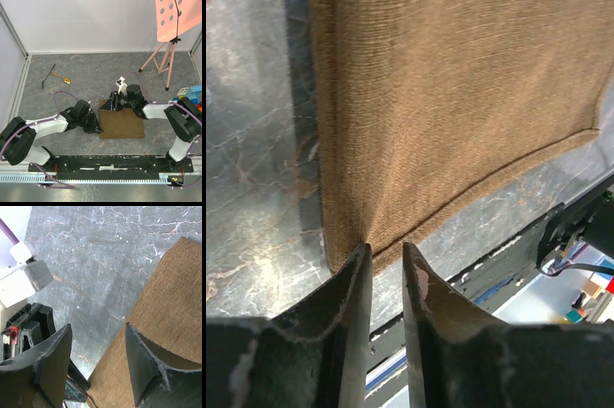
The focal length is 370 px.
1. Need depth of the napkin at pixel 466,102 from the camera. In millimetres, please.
Approx. 170 mm.
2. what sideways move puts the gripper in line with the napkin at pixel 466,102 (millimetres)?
Right: 37 mm.
